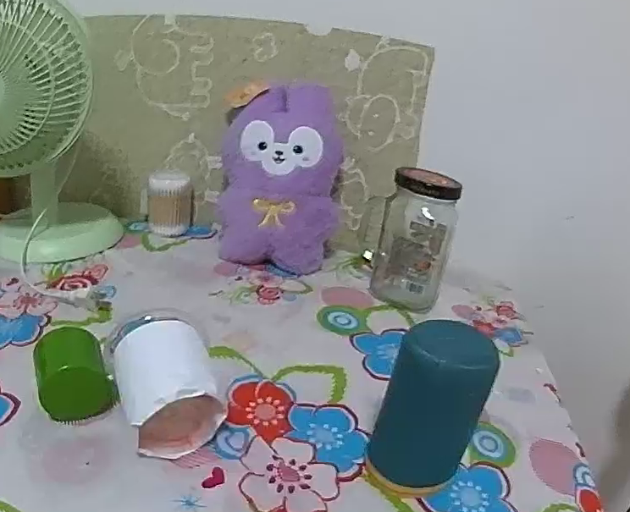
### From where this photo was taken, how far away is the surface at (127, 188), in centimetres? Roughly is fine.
68 cm

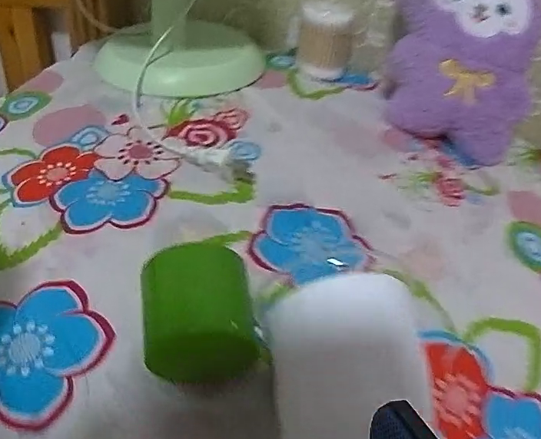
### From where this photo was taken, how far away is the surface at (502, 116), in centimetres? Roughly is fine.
37 cm

